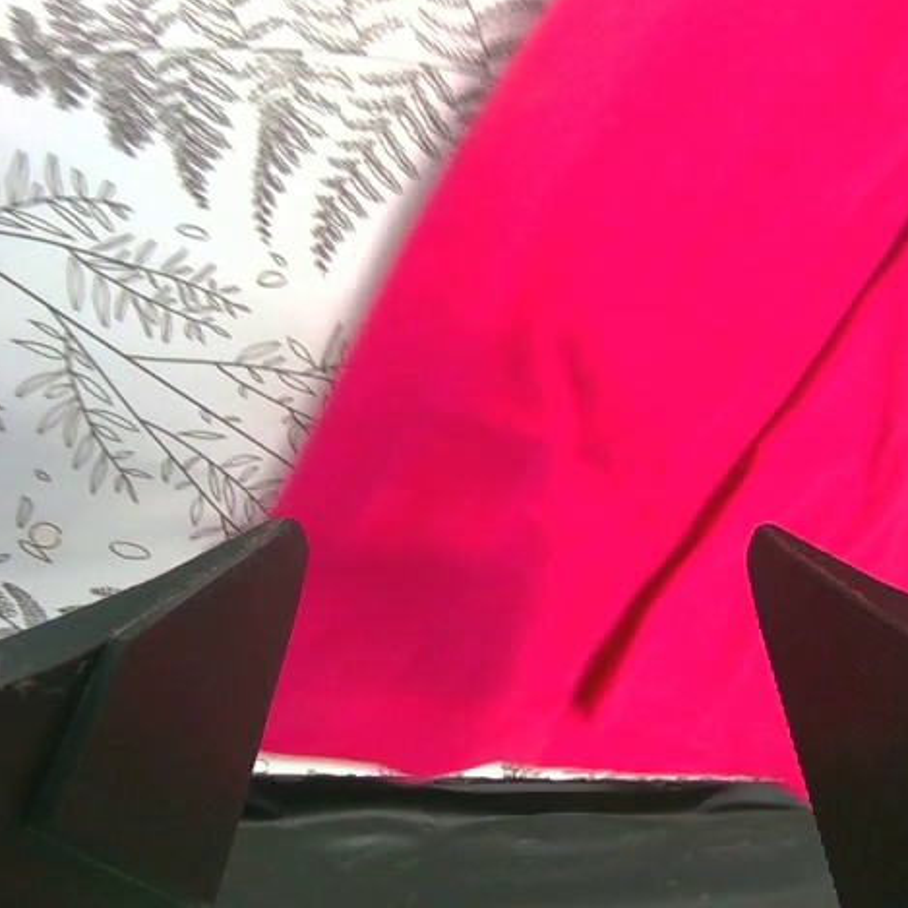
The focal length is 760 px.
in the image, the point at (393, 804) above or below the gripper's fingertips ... below
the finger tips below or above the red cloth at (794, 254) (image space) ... below
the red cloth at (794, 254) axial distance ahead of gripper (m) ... 0.077
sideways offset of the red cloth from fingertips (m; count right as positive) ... 0.068
